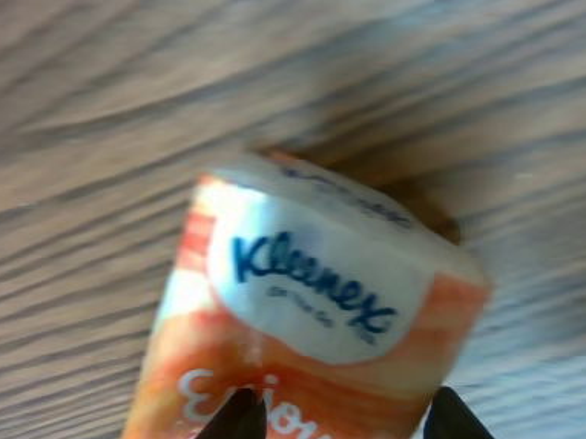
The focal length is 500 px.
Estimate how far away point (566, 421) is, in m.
0.113
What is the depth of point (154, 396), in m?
0.093
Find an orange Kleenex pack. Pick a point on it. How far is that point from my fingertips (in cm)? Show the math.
Where the fingertips would meet: at (332, 417), depth ~ 9.5 cm
Orange Kleenex pack: at (324, 301), depth ~ 8.2 cm
Ahead = object depth - fingertip depth = 8.2 - 9.5 = -1.3 cm
Right of the fingertips ~ -0.1 cm
Down from the fingertips ~ -2.4 cm
Distance = sqrt(ahead**2 + right**2 + down**2) = sqrt((-1.3)**2 + (-0.1)**2 + (-2.4)**2) = 2.7 cm
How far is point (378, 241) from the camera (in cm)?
8.0
